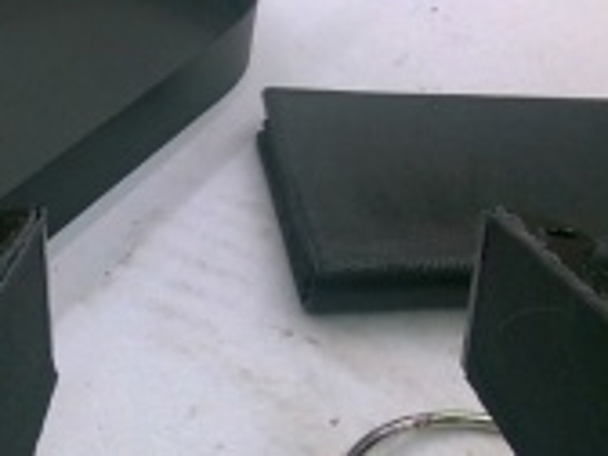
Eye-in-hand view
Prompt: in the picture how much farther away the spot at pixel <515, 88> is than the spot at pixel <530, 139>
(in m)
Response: Roughly 0.062 metres.

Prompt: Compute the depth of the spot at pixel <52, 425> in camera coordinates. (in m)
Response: 0.187 metres, roughly.

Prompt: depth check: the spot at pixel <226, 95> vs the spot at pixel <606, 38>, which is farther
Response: Looks like the spot at pixel <606, 38>.

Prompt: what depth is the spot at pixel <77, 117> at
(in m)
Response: It's 0.284 metres away.

